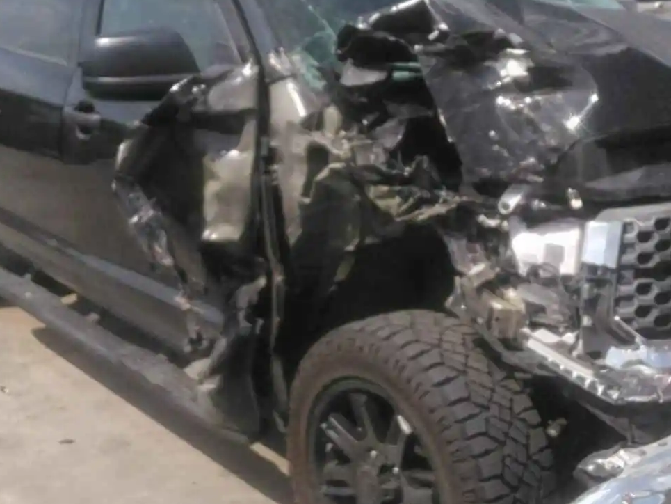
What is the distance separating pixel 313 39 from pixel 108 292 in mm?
1373

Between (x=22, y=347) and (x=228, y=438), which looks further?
(x=22, y=347)

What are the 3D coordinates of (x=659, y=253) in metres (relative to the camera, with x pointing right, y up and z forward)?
(0.72, 0.00, 2.51)

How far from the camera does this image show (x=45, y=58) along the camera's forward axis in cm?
448

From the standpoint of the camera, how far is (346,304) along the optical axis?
325cm

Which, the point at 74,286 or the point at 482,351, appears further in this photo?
the point at 74,286

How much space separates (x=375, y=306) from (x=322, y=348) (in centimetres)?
25

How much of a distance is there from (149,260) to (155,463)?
90 cm

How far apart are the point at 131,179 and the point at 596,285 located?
1.67 metres

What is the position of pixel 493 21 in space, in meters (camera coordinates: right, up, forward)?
(0.41, 0.60, 2.95)

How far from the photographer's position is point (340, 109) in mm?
3097

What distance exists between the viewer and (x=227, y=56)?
11.4ft

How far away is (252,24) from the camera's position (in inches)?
135

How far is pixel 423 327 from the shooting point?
2.86 metres

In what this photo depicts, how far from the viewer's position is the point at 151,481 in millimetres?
4121

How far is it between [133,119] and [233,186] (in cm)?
65

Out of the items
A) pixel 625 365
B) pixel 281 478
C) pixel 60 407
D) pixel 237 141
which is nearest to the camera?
pixel 625 365

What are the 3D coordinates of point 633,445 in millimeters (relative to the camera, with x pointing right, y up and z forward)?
(659, -428, 2524)

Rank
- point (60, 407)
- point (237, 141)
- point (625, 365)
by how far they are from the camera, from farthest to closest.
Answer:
point (60, 407), point (237, 141), point (625, 365)

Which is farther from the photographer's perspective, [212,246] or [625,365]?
[212,246]

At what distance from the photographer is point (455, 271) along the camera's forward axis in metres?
2.88

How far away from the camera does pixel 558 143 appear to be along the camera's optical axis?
2.62m

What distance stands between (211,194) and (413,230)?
0.69 metres
